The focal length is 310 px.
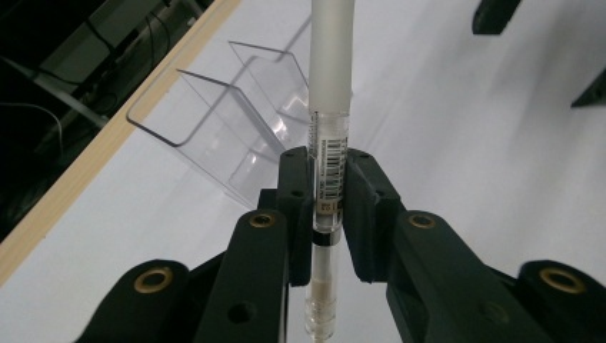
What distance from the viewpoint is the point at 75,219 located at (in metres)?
0.314

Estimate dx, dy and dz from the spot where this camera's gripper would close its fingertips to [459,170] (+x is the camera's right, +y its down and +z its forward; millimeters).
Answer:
(91, -3, 88)

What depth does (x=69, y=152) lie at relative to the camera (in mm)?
1759

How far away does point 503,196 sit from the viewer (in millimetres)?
184

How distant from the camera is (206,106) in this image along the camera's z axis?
32.3 centimetres

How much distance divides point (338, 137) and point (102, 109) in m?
2.221

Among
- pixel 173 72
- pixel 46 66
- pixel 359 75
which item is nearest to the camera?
pixel 359 75

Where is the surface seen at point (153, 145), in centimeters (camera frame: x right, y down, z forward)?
(-15.7, -2.8, 32.4)

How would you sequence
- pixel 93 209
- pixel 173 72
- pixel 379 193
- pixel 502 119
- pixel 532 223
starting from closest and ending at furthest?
pixel 379 193
pixel 532 223
pixel 502 119
pixel 93 209
pixel 173 72

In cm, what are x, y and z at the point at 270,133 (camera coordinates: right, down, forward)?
(-2.8, -3.3, 27.1)

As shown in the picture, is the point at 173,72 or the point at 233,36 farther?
the point at 173,72

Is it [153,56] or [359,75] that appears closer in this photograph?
[359,75]

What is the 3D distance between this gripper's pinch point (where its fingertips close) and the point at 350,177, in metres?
0.021

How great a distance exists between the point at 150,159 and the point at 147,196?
44 mm

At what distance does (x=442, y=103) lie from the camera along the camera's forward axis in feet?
0.743

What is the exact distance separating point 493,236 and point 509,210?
18mm

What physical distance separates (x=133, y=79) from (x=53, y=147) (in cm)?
62.0

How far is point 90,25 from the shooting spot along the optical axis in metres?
1.586

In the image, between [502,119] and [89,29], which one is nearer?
[502,119]

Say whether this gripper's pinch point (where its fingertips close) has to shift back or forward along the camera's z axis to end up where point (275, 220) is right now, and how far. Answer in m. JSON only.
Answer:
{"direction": "back", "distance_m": 0.041}

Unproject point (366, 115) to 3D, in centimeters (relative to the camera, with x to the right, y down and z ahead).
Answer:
(5.0, -4.5, 24.5)

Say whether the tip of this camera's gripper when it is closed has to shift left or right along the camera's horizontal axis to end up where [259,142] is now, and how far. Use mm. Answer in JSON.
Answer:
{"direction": "left", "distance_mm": 48}

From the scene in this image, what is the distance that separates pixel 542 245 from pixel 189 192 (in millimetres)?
255

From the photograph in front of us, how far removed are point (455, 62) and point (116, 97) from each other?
2113 millimetres

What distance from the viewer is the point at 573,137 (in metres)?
0.185

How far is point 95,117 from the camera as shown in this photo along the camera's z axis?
167.7 cm

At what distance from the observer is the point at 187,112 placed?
0.330 meters
